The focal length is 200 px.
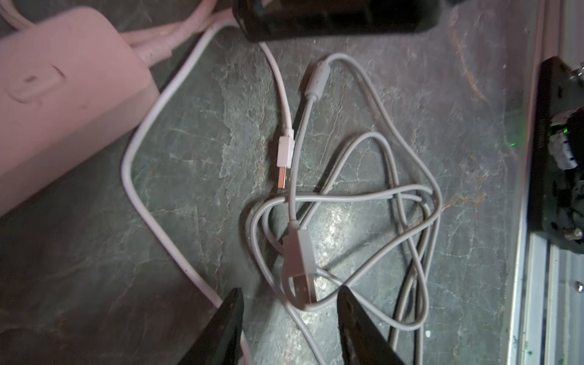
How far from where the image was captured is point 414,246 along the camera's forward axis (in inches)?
6.29

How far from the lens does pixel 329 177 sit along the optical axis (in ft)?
0.47

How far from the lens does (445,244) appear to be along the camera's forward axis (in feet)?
0.55

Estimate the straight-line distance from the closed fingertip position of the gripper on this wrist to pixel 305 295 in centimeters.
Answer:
0.8

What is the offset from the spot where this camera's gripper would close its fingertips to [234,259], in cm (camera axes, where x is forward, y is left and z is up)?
(2.6, 3.3, 0.7)

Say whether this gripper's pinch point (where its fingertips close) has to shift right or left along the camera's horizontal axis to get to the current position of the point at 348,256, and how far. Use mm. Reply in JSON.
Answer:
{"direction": "right", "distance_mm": 40}

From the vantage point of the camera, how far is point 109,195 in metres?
0.11

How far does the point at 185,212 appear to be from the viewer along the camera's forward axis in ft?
0.39

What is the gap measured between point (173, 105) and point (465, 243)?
245 millimetres

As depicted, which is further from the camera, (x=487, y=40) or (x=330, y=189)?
(x=487, y=40)

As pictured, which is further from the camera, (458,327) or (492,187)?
(492,187)

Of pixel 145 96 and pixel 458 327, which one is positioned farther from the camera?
pixel 458 327

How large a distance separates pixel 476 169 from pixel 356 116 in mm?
131

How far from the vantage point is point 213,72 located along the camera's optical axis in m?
0.13

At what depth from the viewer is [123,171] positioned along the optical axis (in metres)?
0.11

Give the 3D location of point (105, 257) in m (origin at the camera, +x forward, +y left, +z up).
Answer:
(0.105, 0.094, -0.036)

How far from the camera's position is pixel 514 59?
233 mm

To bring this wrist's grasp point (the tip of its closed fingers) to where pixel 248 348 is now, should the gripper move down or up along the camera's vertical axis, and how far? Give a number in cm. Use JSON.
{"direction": "down", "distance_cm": 3.9}

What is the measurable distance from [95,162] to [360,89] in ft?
0.59

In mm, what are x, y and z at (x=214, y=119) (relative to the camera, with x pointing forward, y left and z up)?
(129, 47, 36)

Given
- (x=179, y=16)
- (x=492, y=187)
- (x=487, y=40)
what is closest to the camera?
(x=179, y=16)

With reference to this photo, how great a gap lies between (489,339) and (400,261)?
0.10m

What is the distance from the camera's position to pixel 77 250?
102 mm

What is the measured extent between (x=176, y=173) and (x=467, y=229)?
9.12 inches

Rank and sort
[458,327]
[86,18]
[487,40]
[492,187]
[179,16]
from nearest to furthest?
[86,18]
[179,16]
[458,327]
[492,187]
[487,40]

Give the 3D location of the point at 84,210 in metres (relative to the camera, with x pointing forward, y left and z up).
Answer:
(0.104, 0.105, -0.014)

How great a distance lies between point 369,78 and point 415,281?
0.508 ft
